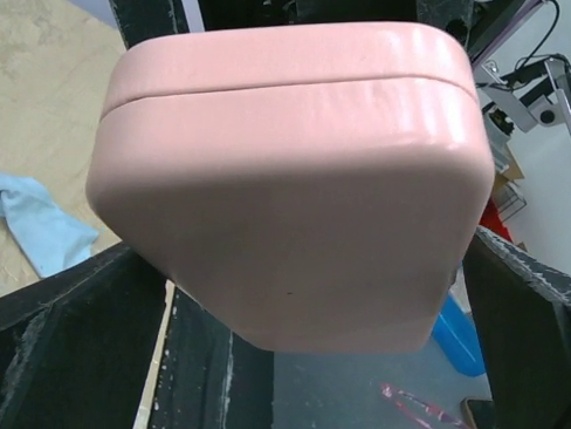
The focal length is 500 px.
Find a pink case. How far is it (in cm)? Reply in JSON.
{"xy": [293, 171], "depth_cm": 7.5}
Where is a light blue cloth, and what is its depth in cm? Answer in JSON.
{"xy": [55, 238], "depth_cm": 43.8}
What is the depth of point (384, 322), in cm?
15.3
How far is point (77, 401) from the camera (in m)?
0.09
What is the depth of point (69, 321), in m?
0.09
